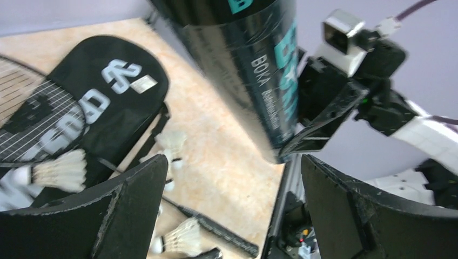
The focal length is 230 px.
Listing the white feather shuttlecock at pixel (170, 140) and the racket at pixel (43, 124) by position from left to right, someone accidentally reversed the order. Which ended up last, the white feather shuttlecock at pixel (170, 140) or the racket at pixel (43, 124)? the racket
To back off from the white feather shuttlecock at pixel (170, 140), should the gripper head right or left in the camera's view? right
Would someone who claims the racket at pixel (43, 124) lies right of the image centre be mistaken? yes
